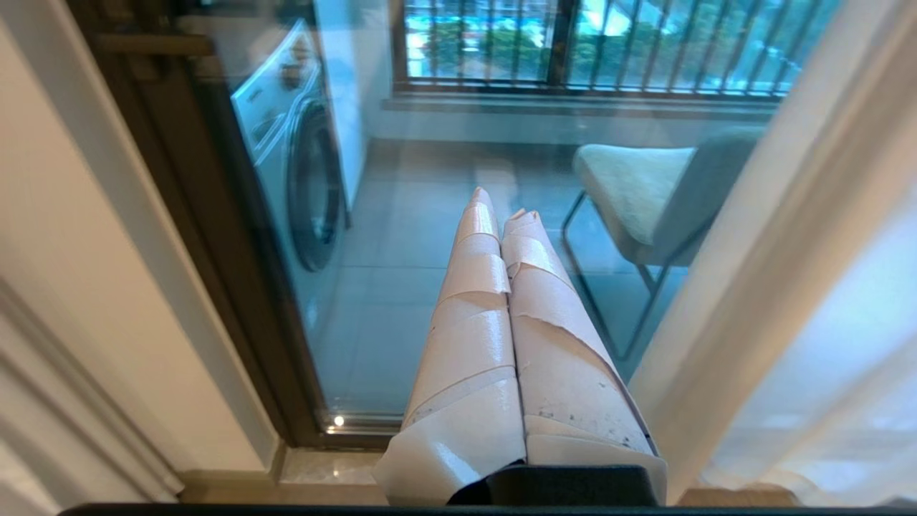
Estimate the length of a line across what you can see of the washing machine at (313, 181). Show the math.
Physical size ≈ 12.2 cm
Edges: (263, 196), (340, 173)
Size in pixels = sqrt((340 - 263)^2 + (196 - 173)^2) = 80 px
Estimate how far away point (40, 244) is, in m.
0.576
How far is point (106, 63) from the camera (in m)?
0.496
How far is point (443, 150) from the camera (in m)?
0.648
